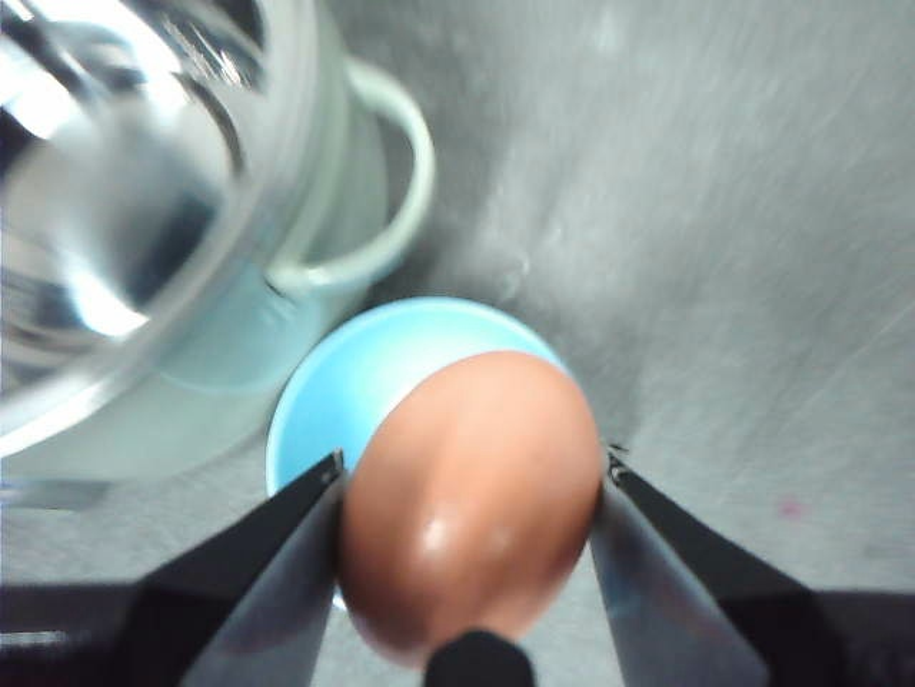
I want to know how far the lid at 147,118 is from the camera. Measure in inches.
About 11 in from the camera.
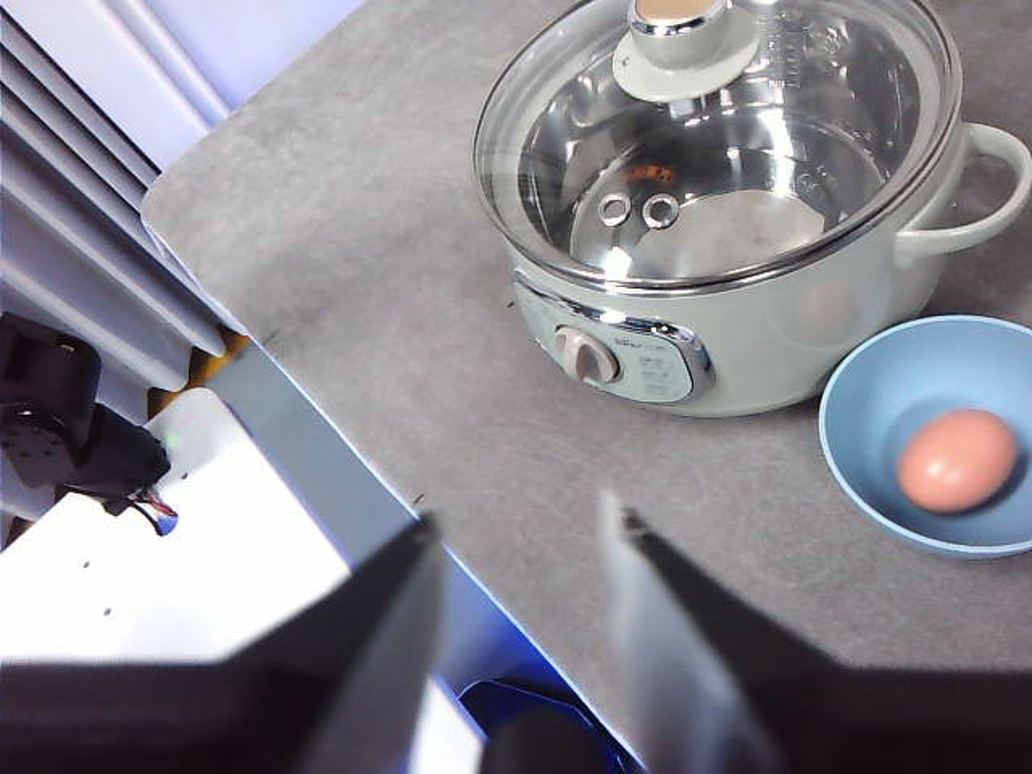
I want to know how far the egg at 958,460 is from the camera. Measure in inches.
About 13 in from the camera.
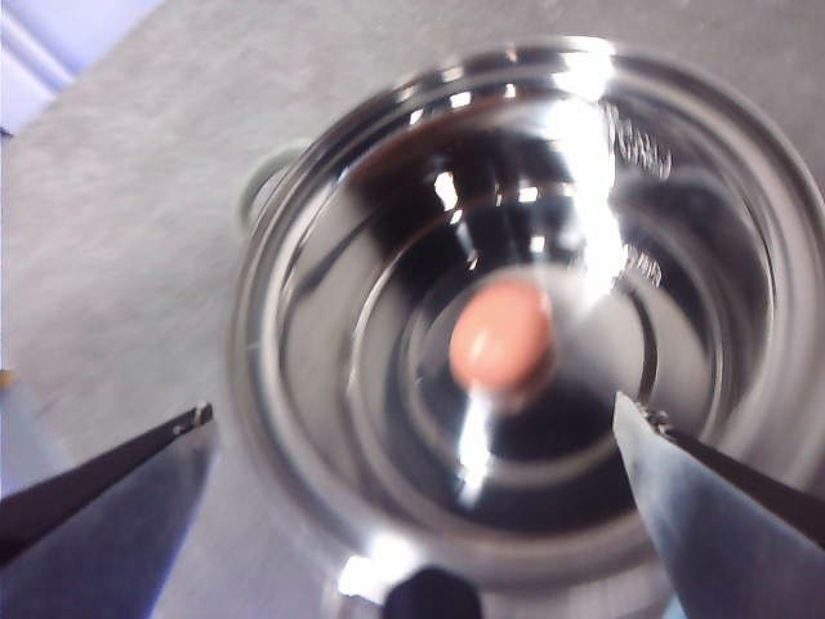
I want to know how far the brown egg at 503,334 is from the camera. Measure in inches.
About 10 in from the camera.
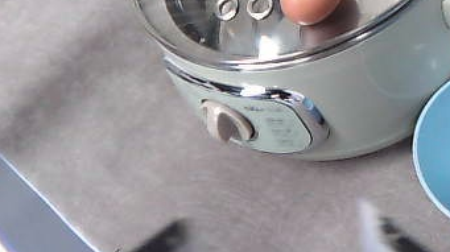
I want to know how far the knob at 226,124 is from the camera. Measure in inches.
About 15 in from the camera.
